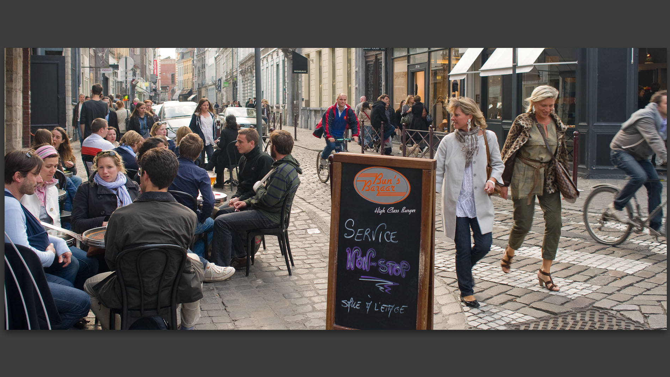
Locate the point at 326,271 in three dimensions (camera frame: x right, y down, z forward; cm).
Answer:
(-8, 82, 609)

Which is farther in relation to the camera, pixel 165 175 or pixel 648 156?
pixel 648 156

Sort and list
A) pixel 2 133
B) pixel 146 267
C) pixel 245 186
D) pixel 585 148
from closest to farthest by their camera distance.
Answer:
pixel 146 267 → pixel 2 133 → pixel 245 186 → pixel 585 148

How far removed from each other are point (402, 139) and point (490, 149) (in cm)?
938

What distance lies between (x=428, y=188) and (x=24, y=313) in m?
2.58

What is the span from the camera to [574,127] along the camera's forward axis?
1231 cm

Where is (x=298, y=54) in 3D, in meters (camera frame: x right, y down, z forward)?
(-1.04, -3.79, 17.38)

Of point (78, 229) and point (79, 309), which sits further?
point (78, 229)

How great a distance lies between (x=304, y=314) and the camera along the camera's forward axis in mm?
4836

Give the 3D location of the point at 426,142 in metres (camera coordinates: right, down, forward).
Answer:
(2.04, -1.04, 13.75)

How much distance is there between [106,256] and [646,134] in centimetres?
545

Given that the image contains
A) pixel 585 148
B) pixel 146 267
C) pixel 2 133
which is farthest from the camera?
pixel 585 148

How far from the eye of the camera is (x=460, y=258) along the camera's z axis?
4998 mm

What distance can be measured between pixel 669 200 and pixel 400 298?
124 inches

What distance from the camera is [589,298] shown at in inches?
203

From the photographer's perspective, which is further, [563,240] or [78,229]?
[563,240]

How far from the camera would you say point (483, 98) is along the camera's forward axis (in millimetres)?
16153

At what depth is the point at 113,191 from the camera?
5.05 m

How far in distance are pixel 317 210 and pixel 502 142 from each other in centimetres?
712

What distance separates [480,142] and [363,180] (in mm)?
1466

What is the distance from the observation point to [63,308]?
3.89 meters

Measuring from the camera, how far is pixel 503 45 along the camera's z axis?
4.65m

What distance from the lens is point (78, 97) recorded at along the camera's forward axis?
1064 inches
